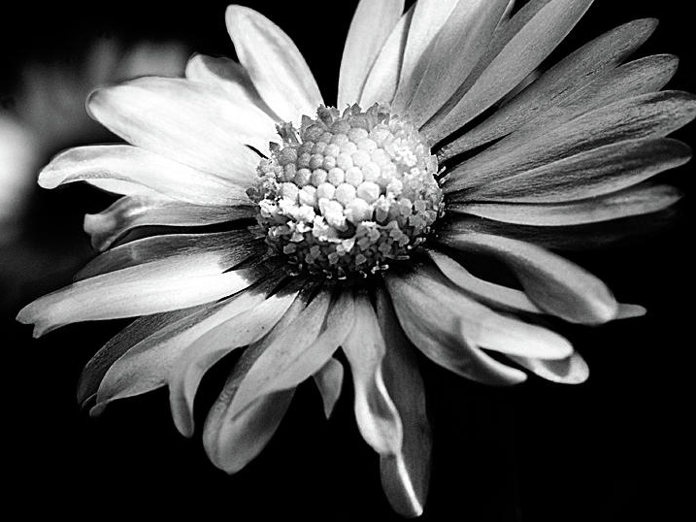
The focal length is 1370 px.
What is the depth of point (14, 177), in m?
0.067
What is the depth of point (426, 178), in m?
0.051
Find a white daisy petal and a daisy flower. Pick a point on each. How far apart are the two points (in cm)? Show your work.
White daisy petal: at (579, 137), depth ≈ 4.7 cm
Daisy flower: at (367, 205), depth ≈ 5.0 cm
Offset across the image ≈ 0.7 cm
Depth offset = 5.0 - 4.7 = 0.3 cm
Distance = sqrt(offset across the image^2 + depth offset^2) = sqrt(0.7^2 + 0.3^2) = 0.8 cm
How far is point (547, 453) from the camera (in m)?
0.051
